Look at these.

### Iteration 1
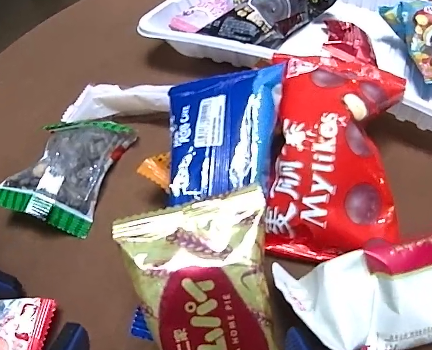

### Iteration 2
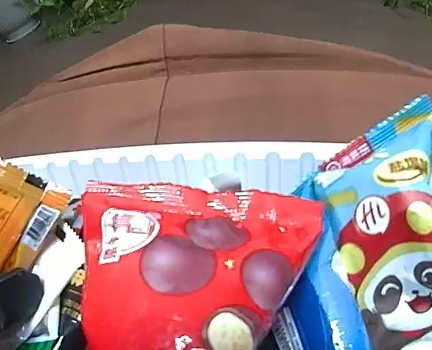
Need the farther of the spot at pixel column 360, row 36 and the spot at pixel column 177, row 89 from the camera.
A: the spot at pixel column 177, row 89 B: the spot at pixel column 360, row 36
B
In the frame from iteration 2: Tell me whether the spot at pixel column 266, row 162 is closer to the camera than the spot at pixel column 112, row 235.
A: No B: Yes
A
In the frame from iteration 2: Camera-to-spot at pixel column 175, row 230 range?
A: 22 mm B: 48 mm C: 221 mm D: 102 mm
D
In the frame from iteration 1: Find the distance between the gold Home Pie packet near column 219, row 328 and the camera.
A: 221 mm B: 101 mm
B
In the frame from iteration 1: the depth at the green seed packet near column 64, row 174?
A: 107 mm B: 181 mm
B
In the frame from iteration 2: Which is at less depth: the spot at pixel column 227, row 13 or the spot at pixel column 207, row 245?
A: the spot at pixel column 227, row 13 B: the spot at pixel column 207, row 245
B
